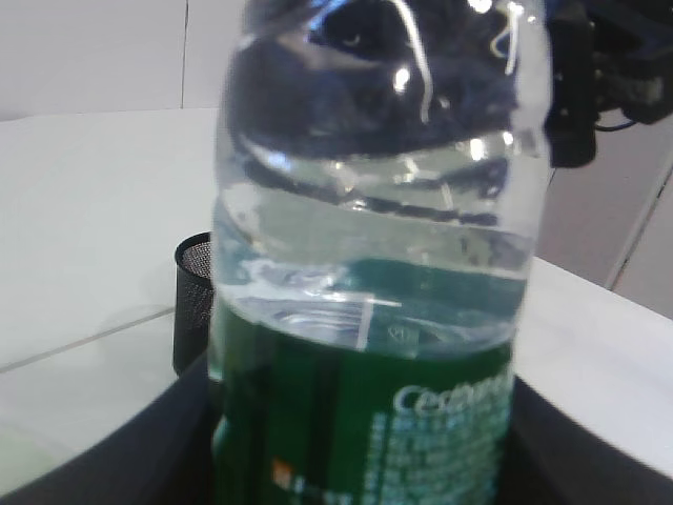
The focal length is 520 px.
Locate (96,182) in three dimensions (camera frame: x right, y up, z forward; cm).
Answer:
(-32.5, 7.1, 70.3)

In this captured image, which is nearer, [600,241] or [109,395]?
[109,395]

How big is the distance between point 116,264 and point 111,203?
147 mm

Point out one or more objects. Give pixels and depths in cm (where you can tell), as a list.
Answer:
- water bottle [380,264]
- pen holder [192,306]: 37.6 cm

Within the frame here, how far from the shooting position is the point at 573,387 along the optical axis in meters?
0.500

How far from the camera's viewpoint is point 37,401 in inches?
14.55

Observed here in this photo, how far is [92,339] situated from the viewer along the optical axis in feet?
1.437

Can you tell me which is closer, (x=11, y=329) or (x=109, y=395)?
(x=109, y=395)

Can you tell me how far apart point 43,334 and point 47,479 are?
422mm

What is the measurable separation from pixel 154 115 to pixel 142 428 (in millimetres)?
1023

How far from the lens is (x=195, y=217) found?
66.6 cm

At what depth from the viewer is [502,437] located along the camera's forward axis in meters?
0.079

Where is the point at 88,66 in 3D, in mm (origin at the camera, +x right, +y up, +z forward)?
(-428, 290, 897)

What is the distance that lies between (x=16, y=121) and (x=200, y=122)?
31.0 cm

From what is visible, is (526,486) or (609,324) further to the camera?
(609,324)

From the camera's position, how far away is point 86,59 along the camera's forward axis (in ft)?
2.917

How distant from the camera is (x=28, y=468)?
0.884 feet

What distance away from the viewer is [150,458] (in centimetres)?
7.1
